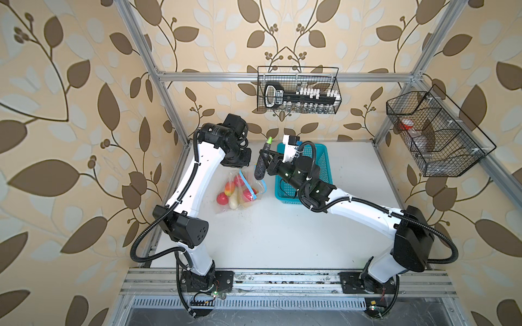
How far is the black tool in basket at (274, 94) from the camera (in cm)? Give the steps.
True size ≈ 11.6 cm
Edge pixels: (274, 81), (274, 108)
Size in pixels = 108 - 81 = 27 px
Focal length ≈ 200 px
Distance from the camera = focal length * true size / size in pixels = 200 * 11.6 / 27 = 85.9 cm
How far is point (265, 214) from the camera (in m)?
0.931
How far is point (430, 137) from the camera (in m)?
0.798
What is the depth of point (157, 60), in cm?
90.0
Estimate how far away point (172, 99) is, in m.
1.051
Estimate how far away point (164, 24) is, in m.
0.788
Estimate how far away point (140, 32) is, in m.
0.809
